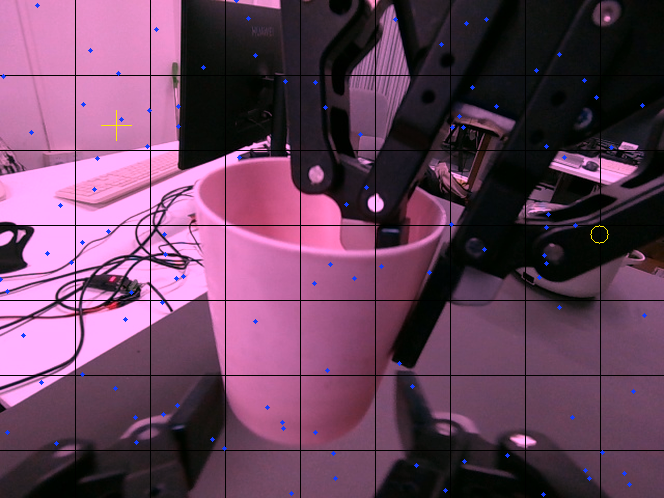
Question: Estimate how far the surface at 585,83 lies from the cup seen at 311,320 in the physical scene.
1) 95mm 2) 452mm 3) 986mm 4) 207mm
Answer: 1)

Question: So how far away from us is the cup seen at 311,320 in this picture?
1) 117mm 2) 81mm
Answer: 1)

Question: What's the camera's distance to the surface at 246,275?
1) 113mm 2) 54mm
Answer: 1)

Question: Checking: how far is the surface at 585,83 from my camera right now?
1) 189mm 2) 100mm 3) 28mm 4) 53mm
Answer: 2)

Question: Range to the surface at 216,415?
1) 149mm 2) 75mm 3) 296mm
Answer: 1)

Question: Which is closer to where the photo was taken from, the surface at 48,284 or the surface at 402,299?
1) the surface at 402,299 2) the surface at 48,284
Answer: 1)

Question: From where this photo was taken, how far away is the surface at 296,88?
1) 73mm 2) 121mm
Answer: 2)

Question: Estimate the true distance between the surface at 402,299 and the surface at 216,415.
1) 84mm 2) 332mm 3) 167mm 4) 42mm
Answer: 1)

